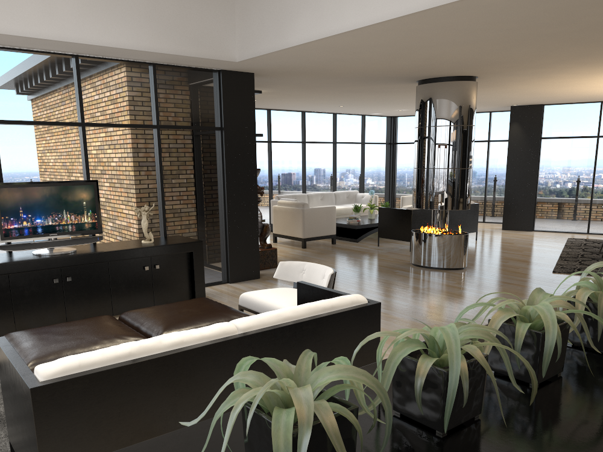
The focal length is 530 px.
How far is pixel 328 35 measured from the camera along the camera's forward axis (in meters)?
5.08

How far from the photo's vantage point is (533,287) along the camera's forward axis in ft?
22.2

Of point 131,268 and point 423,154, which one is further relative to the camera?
point 423,154

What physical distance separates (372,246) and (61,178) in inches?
234

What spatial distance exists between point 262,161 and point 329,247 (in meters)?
3.14

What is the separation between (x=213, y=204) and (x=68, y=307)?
2362 mm

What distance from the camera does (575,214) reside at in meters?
11.6

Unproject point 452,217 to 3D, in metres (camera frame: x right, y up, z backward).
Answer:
(2.87, 0.16, -10.17)

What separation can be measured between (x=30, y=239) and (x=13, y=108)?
1.36 metres

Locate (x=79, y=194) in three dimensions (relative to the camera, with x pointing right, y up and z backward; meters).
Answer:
(-2.27, 0.31, -5.51)

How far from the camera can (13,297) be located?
4.99 metres

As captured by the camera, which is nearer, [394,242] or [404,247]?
[404,247]

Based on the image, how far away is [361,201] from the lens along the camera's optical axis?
43.9 ft

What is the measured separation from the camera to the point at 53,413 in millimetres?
2150

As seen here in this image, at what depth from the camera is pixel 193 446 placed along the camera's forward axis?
1043 mm

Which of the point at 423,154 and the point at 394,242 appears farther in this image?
the point at 394,242

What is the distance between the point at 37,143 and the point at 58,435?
429 centimetres

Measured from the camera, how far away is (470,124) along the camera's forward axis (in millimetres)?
7642

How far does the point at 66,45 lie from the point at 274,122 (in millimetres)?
7172

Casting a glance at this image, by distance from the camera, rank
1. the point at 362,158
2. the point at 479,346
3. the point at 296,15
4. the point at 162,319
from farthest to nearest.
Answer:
the point at 362,158 → the point at 296,15 → the point at 162,319 → the point at 479,346

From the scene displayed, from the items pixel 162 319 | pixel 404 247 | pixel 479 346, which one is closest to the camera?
pixel 479 346

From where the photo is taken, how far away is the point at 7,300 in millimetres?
4961

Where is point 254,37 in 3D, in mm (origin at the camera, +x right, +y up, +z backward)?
(-507, 2041, -6010)
